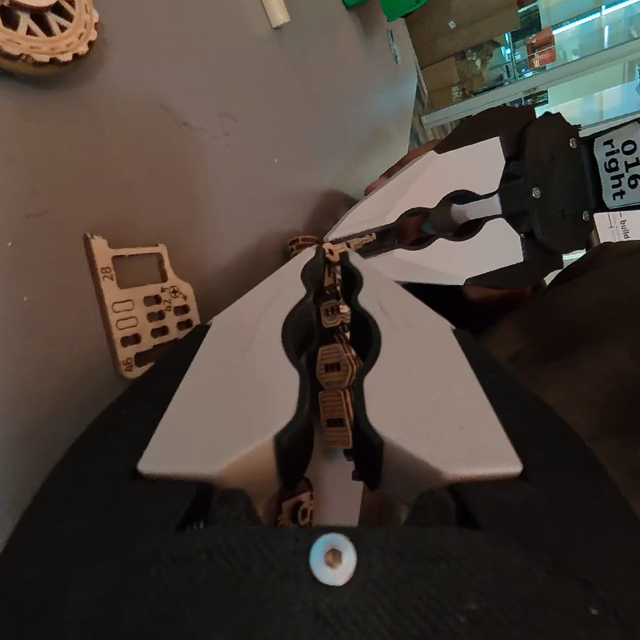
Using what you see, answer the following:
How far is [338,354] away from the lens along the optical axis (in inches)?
6.37

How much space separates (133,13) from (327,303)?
0.379 ft

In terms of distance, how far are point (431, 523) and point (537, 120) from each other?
0.21 meters

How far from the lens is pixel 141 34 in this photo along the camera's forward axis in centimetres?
12.1

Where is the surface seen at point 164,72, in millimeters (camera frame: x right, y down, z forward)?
(-51, -83, 127)

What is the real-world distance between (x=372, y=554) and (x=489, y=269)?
6.39 inches

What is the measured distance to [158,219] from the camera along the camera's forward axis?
121mm

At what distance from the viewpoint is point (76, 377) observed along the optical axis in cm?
9.8

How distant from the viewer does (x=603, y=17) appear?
3.90m

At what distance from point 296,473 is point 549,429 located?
47 millimetres

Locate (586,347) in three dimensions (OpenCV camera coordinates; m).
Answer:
(0.179, 0.017, 0.255)

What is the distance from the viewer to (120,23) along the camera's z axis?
11.5cm

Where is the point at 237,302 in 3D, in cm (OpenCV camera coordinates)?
(-2.1, -0.5, 10.4)

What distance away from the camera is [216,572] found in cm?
5.2

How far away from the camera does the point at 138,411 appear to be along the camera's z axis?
77mm

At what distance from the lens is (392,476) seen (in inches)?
2.89
